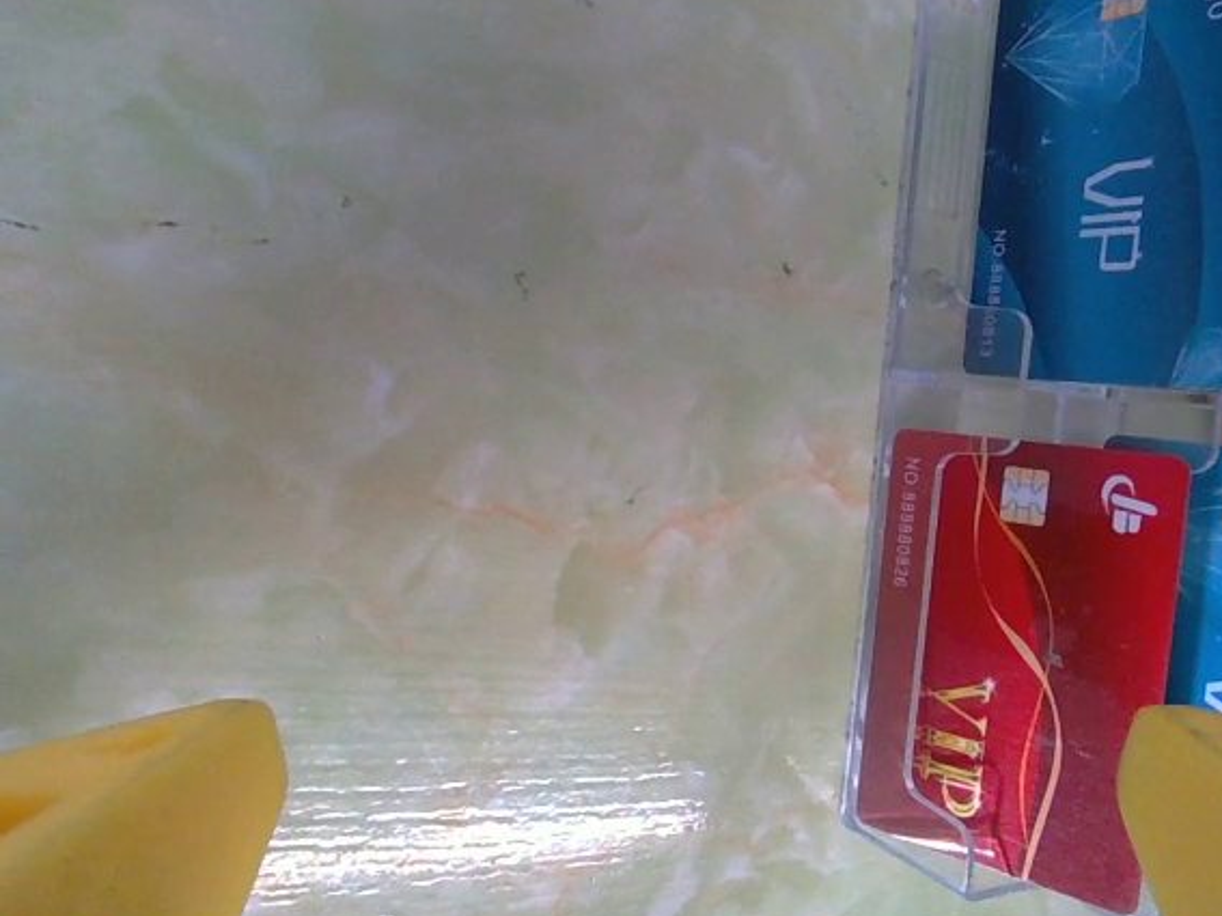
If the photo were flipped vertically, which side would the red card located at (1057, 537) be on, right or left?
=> Right.
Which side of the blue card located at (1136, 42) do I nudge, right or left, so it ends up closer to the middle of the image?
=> Right.
